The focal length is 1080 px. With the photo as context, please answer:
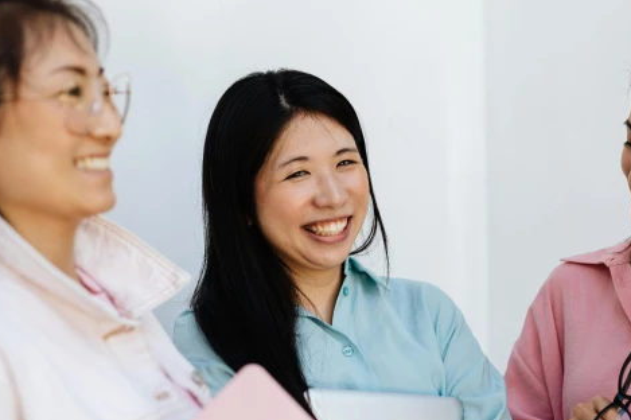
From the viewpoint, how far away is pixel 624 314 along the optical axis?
1623 millimetres

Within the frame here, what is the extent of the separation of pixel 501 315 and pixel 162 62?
1.17m

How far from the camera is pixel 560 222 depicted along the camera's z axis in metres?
2.60

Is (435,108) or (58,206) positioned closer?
(58,206)

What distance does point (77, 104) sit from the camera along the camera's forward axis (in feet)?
3.57

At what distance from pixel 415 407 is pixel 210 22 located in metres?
0.94

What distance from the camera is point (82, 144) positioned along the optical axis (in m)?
1.09

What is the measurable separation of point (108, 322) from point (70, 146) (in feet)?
0.61

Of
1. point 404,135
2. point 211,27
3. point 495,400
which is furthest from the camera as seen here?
point 404,135

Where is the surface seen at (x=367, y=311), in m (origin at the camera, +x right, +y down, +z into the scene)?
(0.08, 0.15, 1.57)

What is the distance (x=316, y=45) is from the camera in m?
2.30

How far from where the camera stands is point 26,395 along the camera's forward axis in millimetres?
996

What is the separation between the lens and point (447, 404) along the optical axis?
58.4 inches

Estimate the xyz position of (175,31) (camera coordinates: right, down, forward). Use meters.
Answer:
(-0.26, -0.33, 2.01)

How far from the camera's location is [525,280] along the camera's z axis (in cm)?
266

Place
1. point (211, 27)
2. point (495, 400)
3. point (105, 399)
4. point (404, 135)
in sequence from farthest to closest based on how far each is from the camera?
point (404, 135) → point (211, 27) → point (495, 400) → point (105, 399)

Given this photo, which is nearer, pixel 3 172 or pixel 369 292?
pixel 3 172

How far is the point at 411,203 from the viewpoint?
99.9 inches

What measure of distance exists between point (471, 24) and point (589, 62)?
0.34m

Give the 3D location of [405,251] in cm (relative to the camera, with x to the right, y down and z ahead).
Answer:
(21, 10, 252)

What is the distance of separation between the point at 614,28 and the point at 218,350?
1.45 metres

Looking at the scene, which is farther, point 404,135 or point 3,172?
point 404,135

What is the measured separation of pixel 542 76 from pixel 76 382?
1.85m
